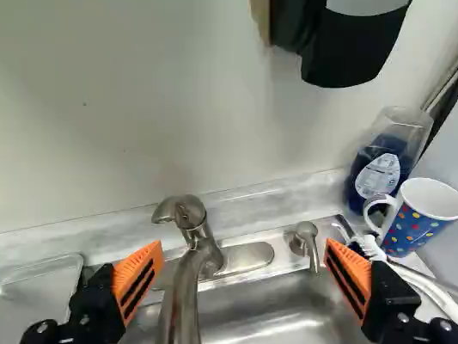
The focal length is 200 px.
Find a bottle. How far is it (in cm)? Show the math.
Position in the image: (380, 176)
Edge pixels: (356, 213), (412, 109)
Span in pixels = √((412 − 356)² + (213 − 109)²) = 118 px
True span ≈ 21.1 cm
Distance = focal length × true span ÷ span in pixels = 200 × 21.1 ÷ 118 = 35.8 cm
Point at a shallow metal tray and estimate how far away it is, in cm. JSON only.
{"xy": [24, 314], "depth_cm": 37.8}
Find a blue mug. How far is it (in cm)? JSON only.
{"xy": [419, 225], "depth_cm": 31.3}
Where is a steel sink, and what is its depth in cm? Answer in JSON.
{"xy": [277, 339], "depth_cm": 48.4}
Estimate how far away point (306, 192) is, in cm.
44.2
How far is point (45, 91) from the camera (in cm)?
24.1
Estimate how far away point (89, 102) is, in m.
0.261
